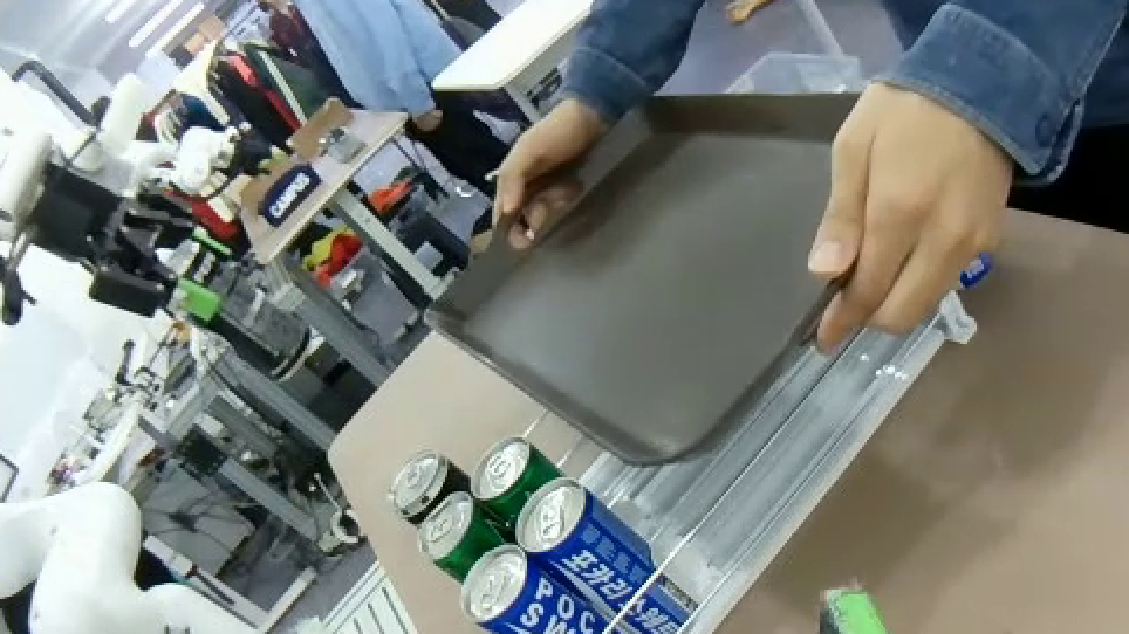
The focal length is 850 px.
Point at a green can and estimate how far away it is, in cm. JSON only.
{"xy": [514, 466], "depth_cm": 56.0}
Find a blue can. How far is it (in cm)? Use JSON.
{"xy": [514, 600], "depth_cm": 47.9}
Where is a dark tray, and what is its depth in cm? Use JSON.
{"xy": [649, 319], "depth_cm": 54.9}
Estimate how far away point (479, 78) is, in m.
1.996
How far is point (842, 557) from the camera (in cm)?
54.0
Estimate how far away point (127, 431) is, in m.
2.263
